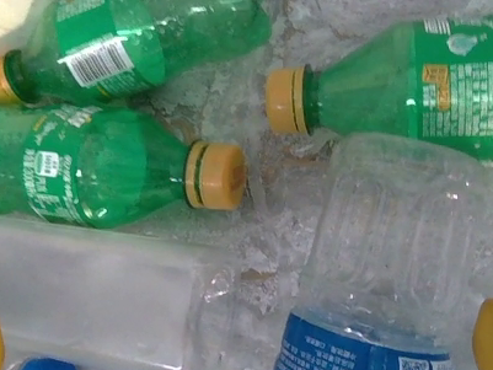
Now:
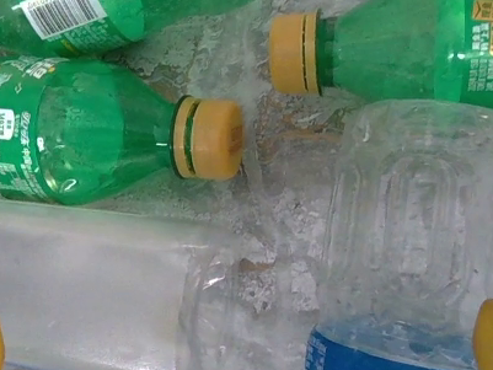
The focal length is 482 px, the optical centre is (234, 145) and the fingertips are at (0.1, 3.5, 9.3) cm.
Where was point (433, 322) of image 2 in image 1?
[393, 312]
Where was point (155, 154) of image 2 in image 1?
[170, 188]
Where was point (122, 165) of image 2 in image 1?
[144, 197]
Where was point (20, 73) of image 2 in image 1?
[63, 122]
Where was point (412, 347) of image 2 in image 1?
[374, 330]
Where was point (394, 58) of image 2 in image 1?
[367, 104]
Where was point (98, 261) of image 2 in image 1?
[123, 275]
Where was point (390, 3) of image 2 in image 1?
[362, 60]
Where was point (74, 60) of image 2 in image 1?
[106, 109]
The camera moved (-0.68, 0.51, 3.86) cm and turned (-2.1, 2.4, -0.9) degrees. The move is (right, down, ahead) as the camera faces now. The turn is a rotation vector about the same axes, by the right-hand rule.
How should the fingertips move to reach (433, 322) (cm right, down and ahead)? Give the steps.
Same point in image 1: (393, 312)
Lens distortion: small
With the camera's turn undone = (393, 312) rotated by (2.1, -2.4, 0.9) degrees = (367, 293)
Parallax in x = 367 - 433 = -66 px
Pixels from centre = 367 - 234 = 133 px
Depth = (focal length × move right - pixels from centre × move ahead) / parallax = (482 × (-0.68) - 133 × 3.86) / (-66) = (-327.76 - 513.38) / (-66) = -841.14 / (-66) = 12.7 cm
Right of the camera = (x - centre x) × depth / focal length = (433 - 234) × 12.7 / 482 = 5.2 cm
Down from the camera = (y - centre y) × depth / focal length = (322 - 145) × 12.7 / 482 = 4.7 cm
Offset = (right, down, depth) - fingertips = (5.2, 4.7, 12.7) - (0.1, 3.5, 9.3) = (5.1, 1.2, 3.4) cm
Would closing now pinch that exact spot? no
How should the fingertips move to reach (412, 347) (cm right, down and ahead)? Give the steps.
Same point in image 1: (374, 330)
Lens distortion: small
With the camera's turn undone = (374, 330) rotated by (2.1, -2.4, 0.9) degrees = (348, 310)
Parallax in x = 348 - 412 = -64 px
Pixels from centre = 348 - 234 = 114 px
Depth = (focal length × move right - pixels from centre × move ahead) / parallax = (482 × (-0.68) - 114 × 3.86) / (-64) = (-327.76 - 440.04) / (-64) = -767.8 / (-64) = 12.0 cm
Right of the camera = (x - centre x) × depth / focal length = (412 - 234) × 12.0 / 482 = 4.4 cm
Down from the camera = (y - centre y) × depth / focal length = (347 - 145) × 12.0 / 482 = 5.0 cm
Offset = (right, down, depth) - fingertips = (4.4, 5.0, 12.0) - (0.1, 3.5, 9.3) = (4.3, 1.5, 2.7) cm
Would closing now pinch that exact spot? no
